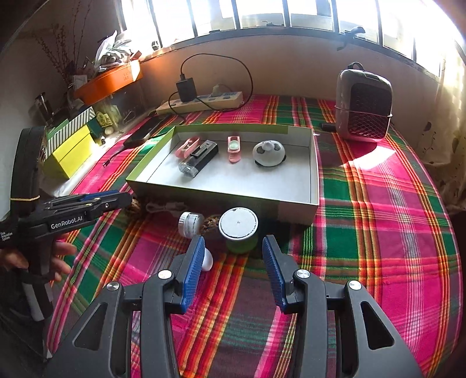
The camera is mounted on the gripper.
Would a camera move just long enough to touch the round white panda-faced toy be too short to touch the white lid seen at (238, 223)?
no

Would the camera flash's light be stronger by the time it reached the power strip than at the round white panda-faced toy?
no

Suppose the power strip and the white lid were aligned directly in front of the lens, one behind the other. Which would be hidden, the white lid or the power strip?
the power strip

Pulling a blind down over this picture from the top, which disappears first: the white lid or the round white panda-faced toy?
the round white panda-faced toy

